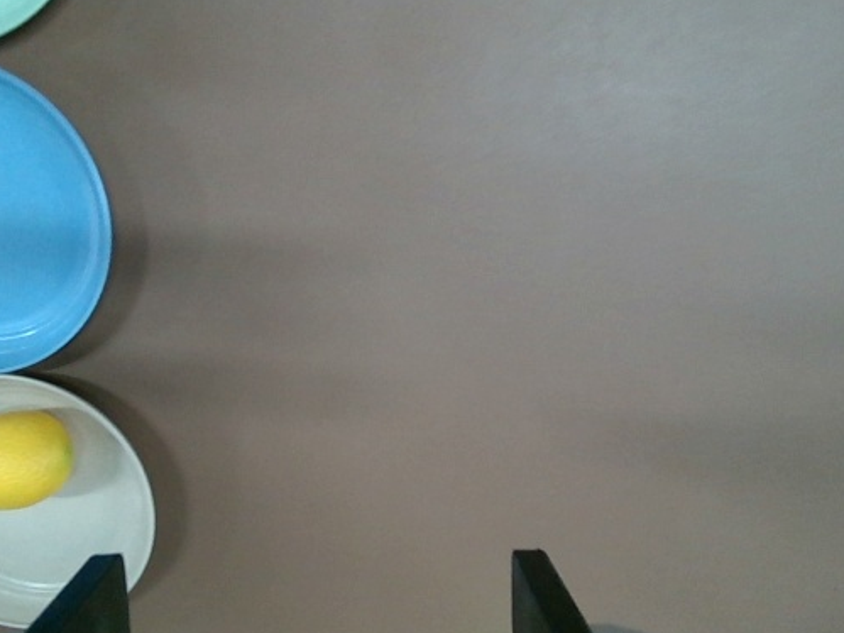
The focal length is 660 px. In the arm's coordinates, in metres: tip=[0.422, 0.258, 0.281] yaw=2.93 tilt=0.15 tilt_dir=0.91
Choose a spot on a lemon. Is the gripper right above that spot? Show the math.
Lemon: pixel (12, 457)
Where the gripper would land: (370, 310)
Error right in the image ≈ -0.222 m
Error up in the image ≈ -0.082 m
Image right, in the arm's axes = (cos(yaw), sin(yaw)) = (cos(2.93), sin(2.93)) = (-0.978, 0.210)
Image up, in the arm's axes = (-sin(yaw), cos(yaw)) = (-0.210, -0.978)
Move = error right × image right + error up × image up = -0.222 × (-0.978, 0.210) + (-0.082) × (-0.210, -0.978) = (0.234, 0.034) m
Target = tip + move = (0.422, 0.258) + (0.234, 0.034) = (0.656, 0.292) m
Distance to move = √(0.234² + 0.034²) = 0.236 m
Lined up (within 0.02 m)? 0.236 ≥ 0.02, so no
